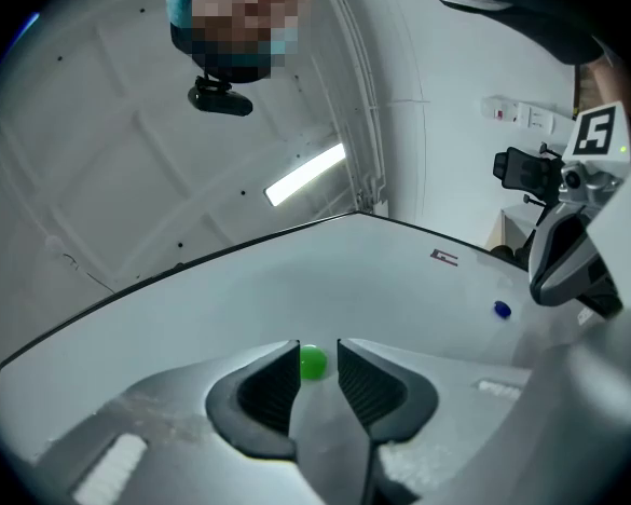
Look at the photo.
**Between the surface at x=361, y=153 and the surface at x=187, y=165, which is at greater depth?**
surface at x=361, y=153

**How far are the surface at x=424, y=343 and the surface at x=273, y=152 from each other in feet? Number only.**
8.2

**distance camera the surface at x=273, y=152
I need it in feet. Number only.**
6.6

